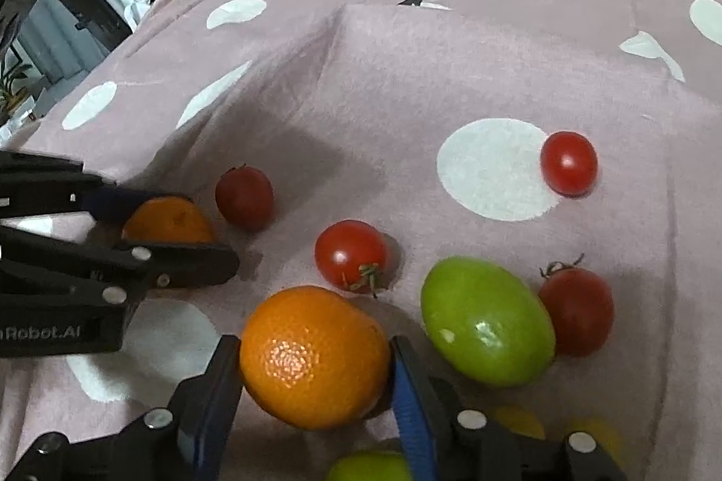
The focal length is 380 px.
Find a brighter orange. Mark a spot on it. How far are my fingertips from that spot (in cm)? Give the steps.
Where the fingertips would meet: pixel (322, 354), depth ≈ 12.9 cm
Brighter orange: pixel (314, 359), depth ≈ 9.5 cm
Ahead = object depth - fingertip depth = 9.5 - 12.9 = -3.4 cm
Right of the fingertips ≈ -0.2 cm
Down from the fingertips ≈ -0.9 cm
Straight-line distance = √(ahead² + right² + down²) = √((-3.4)² + (-0.2)² + (-0.9)²) = 3.5 cm
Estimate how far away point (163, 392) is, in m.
0.130
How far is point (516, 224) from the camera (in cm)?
15.0
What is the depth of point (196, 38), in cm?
33.9
